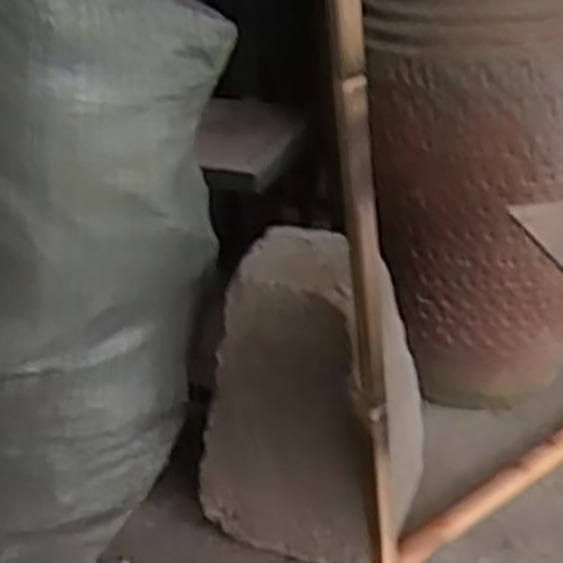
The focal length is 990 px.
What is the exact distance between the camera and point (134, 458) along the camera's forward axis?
1044 millimetres

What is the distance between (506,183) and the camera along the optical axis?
97.5cm

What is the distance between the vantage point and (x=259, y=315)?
91.1 centimetres

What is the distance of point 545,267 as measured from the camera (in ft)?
3.465

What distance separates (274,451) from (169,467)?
0.584 ft

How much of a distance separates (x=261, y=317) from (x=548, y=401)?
494 mm

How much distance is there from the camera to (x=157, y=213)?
3.050 ft

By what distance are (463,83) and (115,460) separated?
1.720ft

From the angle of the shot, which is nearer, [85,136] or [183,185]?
[85,136]

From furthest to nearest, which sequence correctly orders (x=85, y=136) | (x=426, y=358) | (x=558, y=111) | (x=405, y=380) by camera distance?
(x=426, y=358) → (x=405, y=380) → (x=558, y=111) → (x=85, y=136)

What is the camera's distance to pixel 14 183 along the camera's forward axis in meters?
0.862

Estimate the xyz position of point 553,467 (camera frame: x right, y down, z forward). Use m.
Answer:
(0.307, 0.209, 1.104)

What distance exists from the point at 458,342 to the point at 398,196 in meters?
0.217

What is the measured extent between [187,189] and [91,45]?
0.591 ft

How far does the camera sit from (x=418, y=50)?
3.185ft

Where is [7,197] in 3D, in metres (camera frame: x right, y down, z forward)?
(-0.242, -0.074, 0.876)

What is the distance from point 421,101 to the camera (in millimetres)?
994

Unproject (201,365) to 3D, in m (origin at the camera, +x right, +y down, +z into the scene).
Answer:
(-0.103, 0.108, 1.269)

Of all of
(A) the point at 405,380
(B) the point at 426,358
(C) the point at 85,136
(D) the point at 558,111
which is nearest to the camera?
(C) the point at 85,136

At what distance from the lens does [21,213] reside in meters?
0.875

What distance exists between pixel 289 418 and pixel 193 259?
7.71 inches

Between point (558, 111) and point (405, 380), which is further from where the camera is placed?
point (405, 380)
